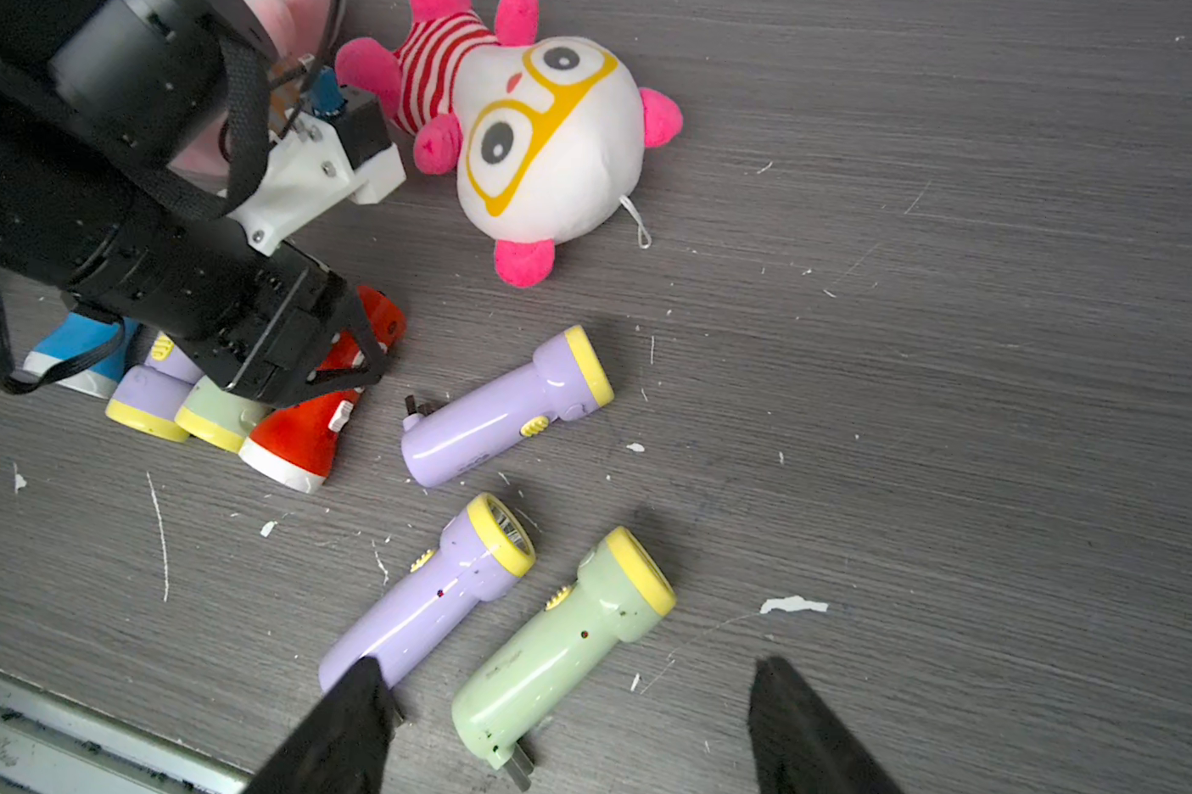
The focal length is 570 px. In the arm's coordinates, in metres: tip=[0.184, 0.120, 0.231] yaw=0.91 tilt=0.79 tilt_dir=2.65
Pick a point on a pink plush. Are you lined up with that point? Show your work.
Pink plush: pixel (529, 114)
Where the gripper would land if it went straight down: (650, 601)
Gap right in the picture ≈ -0.053 m
Gap up in the picture ≈ 0.221 m
Picture right, in the arm's axes = (cos(yaw), sin(yaw)) = (cos(0.91), sin(0.91)) = (0.614, 0.790)
Picture up, in the arm's axes = (-sin(yaw), cos(yaw)) = (-0.790, 0.614)
Move = gap right · picture right + gap up · picture up = -0.053 · (0.614, 0.790) + 0.221 · (-0.790, 0.614) = (-0.207, 0.094) m
Target = tip + move = (0.184, 0.120) + (-0.207, 0.094) = (-0.023, 0.214) m
Length of the move = √((-0.207)² + 0.094²) = 0.227 m
Lined up (within 0.02 m)? 0.227 ≥ 0.02, so no
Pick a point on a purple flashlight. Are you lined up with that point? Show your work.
Purple flashlight: pixel (472, 567)
Where the gripper would land if it went straight down: (650, 601)
Gap right in the picture ≈ -0.086 m
Gap up in the picture ≈ 0.013 m
Picture right, in the arm's axes = (cos(yaw), sin(yaw)) = (cos(0.91), sin(0.91)) = (0.614, 0.790)
Picture up, in the arm's axes = (-sin(yaw), cos(yaw)) = (-0.790, 0.614)
Move = gap right · picture right + gap up · picture up = -0.086 · (0.614, 0.790) + 0.013 · (-0.790, 0.614) = (-0.063, -0.060) m
Target = tip + move = (0.184, 0.120) + (-0.063, -0.060) = (0.121, 0.060) m
Length of the move = √((-0.063)² + (-0.060)²) = 0.087 m
Lined up (within 0.02 m)? 0.087 ≥ 0.02, so no
